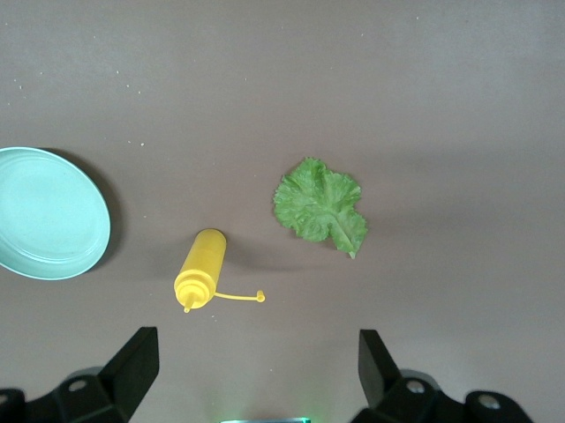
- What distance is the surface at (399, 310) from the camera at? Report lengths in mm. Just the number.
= 577
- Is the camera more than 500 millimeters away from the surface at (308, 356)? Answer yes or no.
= yes
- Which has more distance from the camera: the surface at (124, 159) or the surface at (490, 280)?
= surface at (490, 280)
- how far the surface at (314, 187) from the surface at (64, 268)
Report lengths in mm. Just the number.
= 398
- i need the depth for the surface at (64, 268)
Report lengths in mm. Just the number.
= 515
